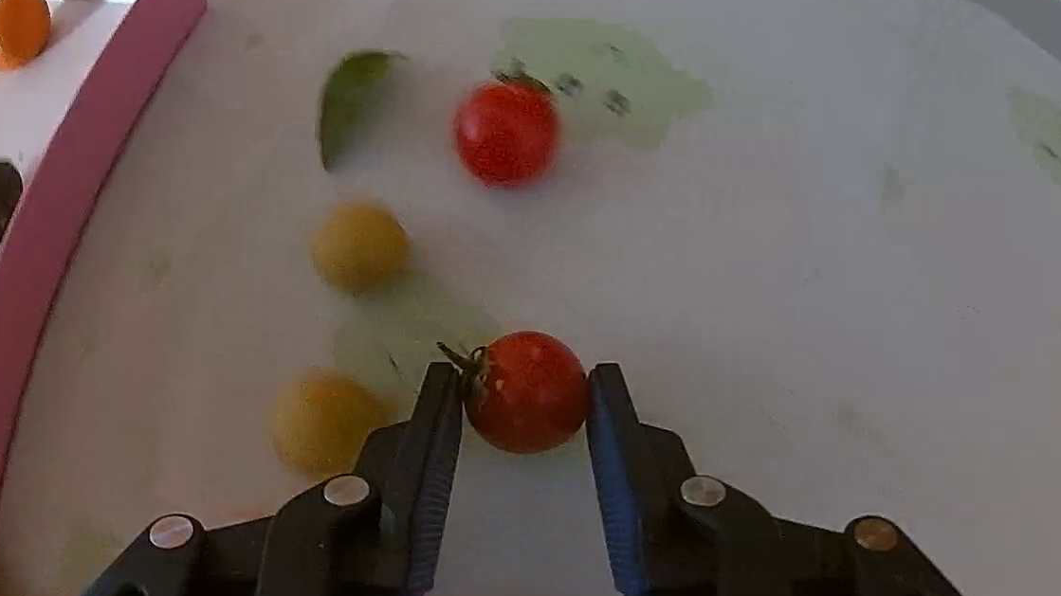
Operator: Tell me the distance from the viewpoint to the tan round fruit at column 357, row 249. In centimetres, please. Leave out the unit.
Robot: 14.1
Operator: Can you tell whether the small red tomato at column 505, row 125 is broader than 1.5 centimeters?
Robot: yep
